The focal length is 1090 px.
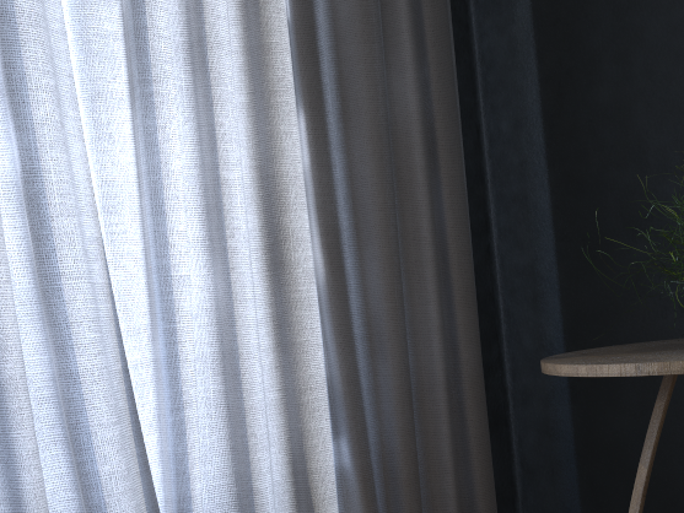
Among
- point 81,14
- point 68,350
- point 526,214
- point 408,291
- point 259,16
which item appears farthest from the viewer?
point 526,214

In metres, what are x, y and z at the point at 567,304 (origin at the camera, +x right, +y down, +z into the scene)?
(0.53, 0.11, 2.54)

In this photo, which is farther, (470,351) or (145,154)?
(470,351)

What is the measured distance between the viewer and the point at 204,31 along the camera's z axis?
1.97 metres

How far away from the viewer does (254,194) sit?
2.06 metres

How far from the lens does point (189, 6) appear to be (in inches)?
78.2

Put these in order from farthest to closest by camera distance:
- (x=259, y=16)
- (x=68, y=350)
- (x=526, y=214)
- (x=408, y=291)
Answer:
(x=526, y=214) → (x=408, y=291) → (x=259, y=16) → (x=68, y=350)

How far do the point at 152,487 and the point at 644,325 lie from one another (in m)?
1.15

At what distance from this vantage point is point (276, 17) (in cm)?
207

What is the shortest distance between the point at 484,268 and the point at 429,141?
456mm

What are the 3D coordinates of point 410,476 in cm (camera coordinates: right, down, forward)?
(14, 44, 217)

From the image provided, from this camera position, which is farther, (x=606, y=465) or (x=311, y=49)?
(x=606, y=465)

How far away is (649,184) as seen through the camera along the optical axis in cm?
235

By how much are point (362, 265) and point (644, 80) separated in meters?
0.75

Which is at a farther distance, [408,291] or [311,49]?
[408,291]

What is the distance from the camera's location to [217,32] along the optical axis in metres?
1.99

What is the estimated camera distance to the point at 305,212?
6.78 ft

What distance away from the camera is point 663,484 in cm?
235

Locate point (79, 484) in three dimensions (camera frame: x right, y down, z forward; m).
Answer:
(-0.41, 0.36, 1.71)

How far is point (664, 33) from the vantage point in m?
2.31

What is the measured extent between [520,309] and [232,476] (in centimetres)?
98

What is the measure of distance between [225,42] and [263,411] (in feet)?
2.20

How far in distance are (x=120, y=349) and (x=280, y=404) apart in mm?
358
